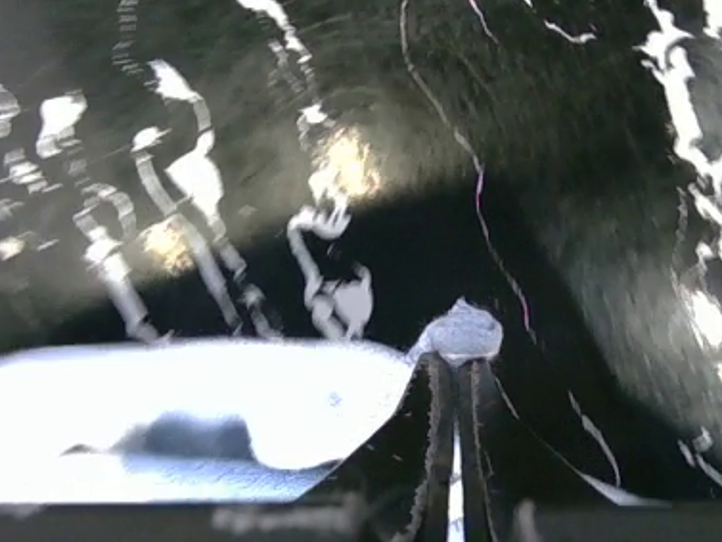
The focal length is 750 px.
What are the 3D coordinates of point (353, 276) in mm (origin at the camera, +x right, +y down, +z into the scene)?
(-2, 2, 239)

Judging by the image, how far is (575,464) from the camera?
0.240m

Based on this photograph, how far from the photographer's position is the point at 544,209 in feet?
0.697

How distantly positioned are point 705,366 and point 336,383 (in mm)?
115

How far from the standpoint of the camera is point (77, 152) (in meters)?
0.254

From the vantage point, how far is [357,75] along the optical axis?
21.6 centimetres

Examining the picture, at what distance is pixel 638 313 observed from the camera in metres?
0.215

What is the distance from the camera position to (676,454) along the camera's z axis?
0.227 meters

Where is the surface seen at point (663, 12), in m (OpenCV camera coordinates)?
(0.078, -0.067, 0.184)

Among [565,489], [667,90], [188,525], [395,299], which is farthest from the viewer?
[395,299]

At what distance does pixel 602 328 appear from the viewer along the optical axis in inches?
8.66

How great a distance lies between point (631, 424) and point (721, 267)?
5.9cm

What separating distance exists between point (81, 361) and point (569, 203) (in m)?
0.182

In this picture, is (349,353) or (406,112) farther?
(349,353)

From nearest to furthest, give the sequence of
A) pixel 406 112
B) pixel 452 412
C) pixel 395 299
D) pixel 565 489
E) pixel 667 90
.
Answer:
pixel 565 489, pixel 452 412, pixel 667 90, pixel 406 112, pixel 395 299

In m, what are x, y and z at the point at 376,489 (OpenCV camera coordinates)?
(0.002, 0.024, 0.083)

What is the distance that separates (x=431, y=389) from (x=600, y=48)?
0.118 m

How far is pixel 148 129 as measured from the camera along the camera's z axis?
0.243m

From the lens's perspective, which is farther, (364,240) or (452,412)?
(364,240)

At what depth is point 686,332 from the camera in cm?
21.2

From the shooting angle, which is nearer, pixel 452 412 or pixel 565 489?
pixel 565 489

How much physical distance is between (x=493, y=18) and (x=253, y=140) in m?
0.081

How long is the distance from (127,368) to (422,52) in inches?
5.93
